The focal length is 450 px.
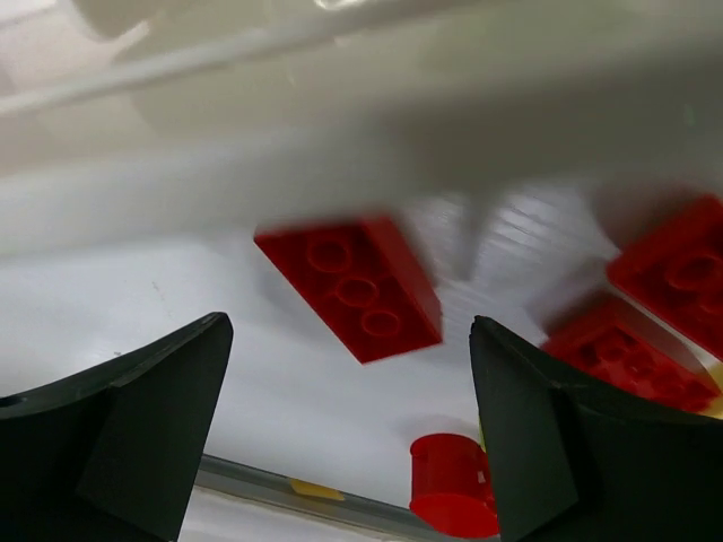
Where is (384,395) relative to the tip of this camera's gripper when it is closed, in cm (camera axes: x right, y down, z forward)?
(1.7, 4.1, 6.4)

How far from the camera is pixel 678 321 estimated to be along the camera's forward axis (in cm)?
13.3

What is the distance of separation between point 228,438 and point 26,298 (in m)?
0.130

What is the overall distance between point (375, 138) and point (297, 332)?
0.093m

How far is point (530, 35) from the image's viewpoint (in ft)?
0.341

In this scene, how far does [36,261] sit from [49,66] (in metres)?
0.085

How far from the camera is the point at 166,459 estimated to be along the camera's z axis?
0.106m

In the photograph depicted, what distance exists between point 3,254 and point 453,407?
20.3cm

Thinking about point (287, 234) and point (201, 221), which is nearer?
point (287, 234)

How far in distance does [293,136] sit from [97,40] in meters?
0.055

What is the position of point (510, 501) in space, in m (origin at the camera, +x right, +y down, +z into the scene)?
(0.035, 0.054, 0.104)

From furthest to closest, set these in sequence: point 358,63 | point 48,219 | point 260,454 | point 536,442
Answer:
1. point 260,454
2. point 48,219
3. point 358,63
4. point 536,442

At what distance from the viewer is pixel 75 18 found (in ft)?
0.362

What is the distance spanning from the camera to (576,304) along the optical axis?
0.161 metres

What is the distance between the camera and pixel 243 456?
0.276 metres

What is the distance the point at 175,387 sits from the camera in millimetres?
110

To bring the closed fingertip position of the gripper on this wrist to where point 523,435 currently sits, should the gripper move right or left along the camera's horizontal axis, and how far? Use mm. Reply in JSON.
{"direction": "right", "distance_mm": 41}

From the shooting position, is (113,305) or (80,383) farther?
(113,305)

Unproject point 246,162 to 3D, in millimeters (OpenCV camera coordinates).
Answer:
(-35, -34, 134)

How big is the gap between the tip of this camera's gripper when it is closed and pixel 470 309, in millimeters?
51

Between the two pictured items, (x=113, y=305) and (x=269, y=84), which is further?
(x=113, y=305)

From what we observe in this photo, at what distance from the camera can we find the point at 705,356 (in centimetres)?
17.4

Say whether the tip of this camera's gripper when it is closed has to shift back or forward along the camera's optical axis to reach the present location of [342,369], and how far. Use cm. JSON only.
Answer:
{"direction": "forward", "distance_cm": 5.3}

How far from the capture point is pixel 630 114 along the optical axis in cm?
11.4

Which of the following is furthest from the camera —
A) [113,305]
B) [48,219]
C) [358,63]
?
[113,305]

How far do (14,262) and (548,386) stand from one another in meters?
0.197

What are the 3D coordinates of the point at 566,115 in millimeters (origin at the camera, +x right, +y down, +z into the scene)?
(54, -42, 116)
